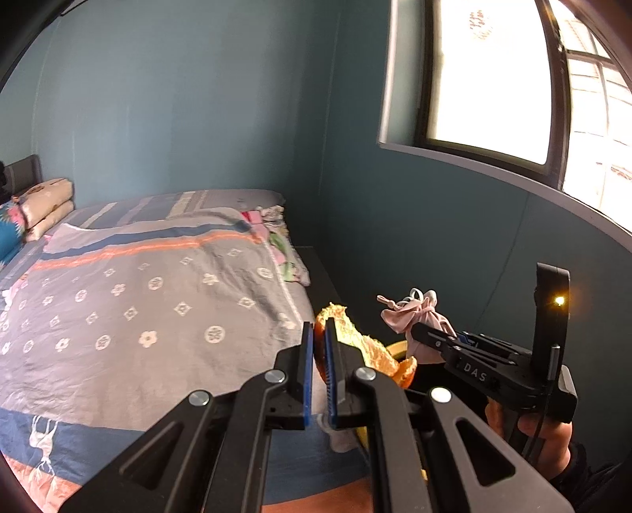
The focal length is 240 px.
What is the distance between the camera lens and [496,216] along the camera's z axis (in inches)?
15.90

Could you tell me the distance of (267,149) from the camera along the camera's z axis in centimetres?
150.4

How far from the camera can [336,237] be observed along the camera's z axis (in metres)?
1.43

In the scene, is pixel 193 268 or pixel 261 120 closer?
pixel 193 268

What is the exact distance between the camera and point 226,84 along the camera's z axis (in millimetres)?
1190

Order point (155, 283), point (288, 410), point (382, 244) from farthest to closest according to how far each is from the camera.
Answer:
point (382, 244), point (155, 283), point (288, 410)

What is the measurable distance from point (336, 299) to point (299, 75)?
59.63 inches

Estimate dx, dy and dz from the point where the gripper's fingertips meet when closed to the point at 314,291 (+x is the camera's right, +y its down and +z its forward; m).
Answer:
(-0.010, 0.105, 1.303)

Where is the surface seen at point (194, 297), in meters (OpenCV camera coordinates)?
(-0.302, 0.072, 0.548)

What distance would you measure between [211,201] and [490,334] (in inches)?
57.46

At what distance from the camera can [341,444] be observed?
0.29 m

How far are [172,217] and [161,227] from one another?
0.10 metres

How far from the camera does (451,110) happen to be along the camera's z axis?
26.03 inches

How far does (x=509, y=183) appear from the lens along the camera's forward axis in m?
0.36

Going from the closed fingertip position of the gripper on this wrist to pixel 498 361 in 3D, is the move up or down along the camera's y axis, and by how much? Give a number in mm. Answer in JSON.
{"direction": "down", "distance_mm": 36}

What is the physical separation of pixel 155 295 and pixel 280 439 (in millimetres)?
469

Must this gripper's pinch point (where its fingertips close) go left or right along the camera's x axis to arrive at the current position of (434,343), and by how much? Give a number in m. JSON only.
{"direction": "right", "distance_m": 0.109}

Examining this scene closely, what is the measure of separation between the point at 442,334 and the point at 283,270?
0.54 metres

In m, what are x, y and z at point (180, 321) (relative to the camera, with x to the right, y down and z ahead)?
(-0.308, 0.122, 0.481)

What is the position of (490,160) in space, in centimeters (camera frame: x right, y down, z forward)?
(51.7, -32.0, 53.0)

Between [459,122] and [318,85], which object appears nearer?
[459,122]

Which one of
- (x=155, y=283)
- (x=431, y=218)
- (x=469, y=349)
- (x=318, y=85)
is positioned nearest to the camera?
(x=469, y=349)

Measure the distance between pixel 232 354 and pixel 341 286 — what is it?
98.8 centimetres

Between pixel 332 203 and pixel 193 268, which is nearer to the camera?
pixel 193 268

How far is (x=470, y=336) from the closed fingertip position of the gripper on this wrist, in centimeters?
17.6

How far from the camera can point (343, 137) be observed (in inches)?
48.57

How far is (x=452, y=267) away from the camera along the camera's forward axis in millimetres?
554
